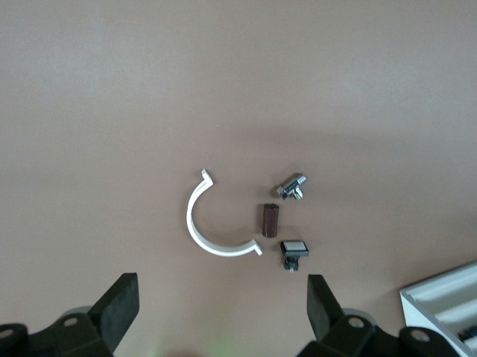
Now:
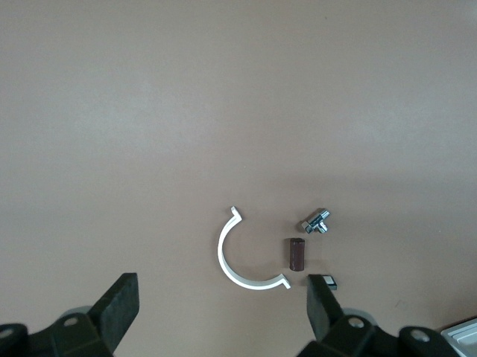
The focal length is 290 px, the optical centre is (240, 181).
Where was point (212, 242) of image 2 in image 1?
[180, 207]
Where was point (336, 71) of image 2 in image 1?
[324, 19]
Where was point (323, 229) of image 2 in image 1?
[299, 195]
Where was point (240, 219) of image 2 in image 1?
[211, 183]
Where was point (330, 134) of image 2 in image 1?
[312, 92]
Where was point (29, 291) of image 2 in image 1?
out of view
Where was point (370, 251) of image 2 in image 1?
[344, 217]
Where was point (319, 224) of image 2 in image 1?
[295, 189]
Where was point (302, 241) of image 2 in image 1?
[277, 207]
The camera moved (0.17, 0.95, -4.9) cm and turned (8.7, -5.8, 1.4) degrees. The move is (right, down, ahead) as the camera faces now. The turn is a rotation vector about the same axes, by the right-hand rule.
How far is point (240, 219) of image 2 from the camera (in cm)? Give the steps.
Same point in image 1: (211, 183)
Lens distortion: small
Corrected for the turn = (211, 183) rotated by (-8.7, 5.8, -1.4) degrees = (241, 228)
Shift in y = 228 − 219 = 9 px, too small to triangulate
Depth ≈ 56.4 cm
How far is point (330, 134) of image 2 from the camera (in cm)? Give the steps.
Same point in image 1: (312, 92)
Lens distortion: small
Corrected for the turn = (312, 92) rotated by (-8.7, 5.8, -1.4) degrees = (339, 134)
Shift in x = 339 − 330 = 9 px, too small to triangulate
Depth ≈ 56.3 cm
